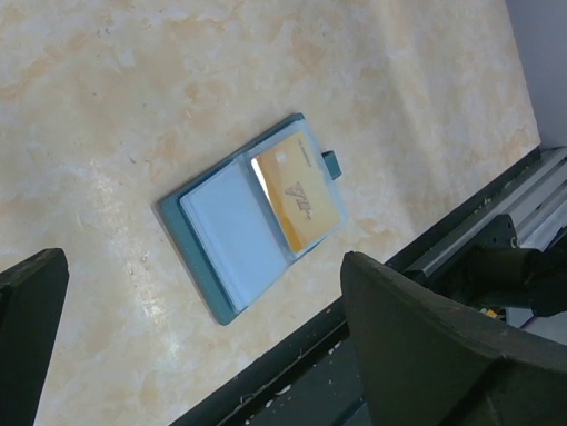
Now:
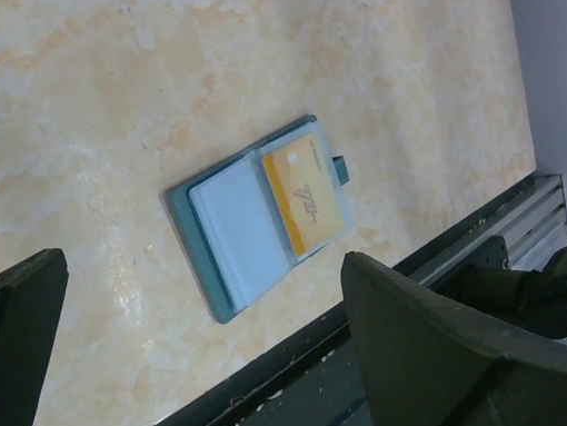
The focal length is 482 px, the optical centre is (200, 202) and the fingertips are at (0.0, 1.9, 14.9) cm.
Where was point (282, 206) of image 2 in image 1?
[275, 205]
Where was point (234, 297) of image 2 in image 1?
[233, 298]
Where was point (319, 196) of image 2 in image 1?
[312, 192]
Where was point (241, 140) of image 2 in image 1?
[229, 145]
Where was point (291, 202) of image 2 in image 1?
[284, 201]
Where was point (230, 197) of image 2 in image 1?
[221, 201]
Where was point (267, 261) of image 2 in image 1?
[263, 261]
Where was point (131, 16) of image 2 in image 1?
[109, 36]
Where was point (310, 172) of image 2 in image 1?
[300, 170]
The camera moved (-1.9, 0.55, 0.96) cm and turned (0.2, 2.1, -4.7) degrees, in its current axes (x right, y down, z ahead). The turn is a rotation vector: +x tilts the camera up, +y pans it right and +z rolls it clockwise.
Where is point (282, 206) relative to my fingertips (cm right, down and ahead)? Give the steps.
Same point in image 1: (275, 205)
Lens distortion: small
Corrected for the turn = (275, 205) rotated by (-0.2, -2.1, 4.7) degrees = (256, 212)
Disparity in x = 256 - 282 = -26 px
Pixels from centre = 256 - 200 = 56 px
Depth = (focal length · move right - pixels from centre · move ahead) / disparity = (482 · (-1.9) - 56 · 0.96) / (-26) = (-915.8 - 53.76) / (-26) = -969.56 / (-26) = 37.3 cm
Right of the camera = (x - centre x) · depth / focal length = (282 - 200) · 37.3 / 482 = 6.3 cm
Down from the camera = (y - centre y) · depth / focal length = (206 - 202) · 37.3 / 482 = 0.3 cm
Offset = (right, down, depth) - fingertips = (6.3, 0.3, 37.3) - (0.0, 1.9, 14.9) = (6.3, -1.6, 22.4) cm
Would the fingertips close on that exact spot? no
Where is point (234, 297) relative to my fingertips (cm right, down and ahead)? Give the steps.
Same point in image 1: (233, 298)
Lens distortion: small
Corrected for the turn = (233, 298) rotated by (-0.2, -2.1, 4.7) degrees = (207, 301)
Disparity in x = 207 - 234 = -27 px
Pixels from centre = 207 - 200 = 7 px
Depth = (focal length · move right - pixels from centre · move ahead) / disparity = (482 · (-1.9) - 7 · 0.96) / (-27) = (-915.8 - 6.72) / (-27) = -922.52 / (-27) = 34.2 cm
Right of the camera = (x - centre x) · depth / focal length = (234 - 200) · 34.2 / 482 = 2.4 cm
Down from the camera = (y - centre y) · depth / focal length = (297 - 202) · 34.2 / 482 = 6.7 cm
Offset = (right, down, depth) - fingertips = (2.4, 6.7, 34.2) - (0.0, 1.9, 14.9) = (2.4, 4.8, 19.3) cm
Would the fingertips close on that exact spot? no
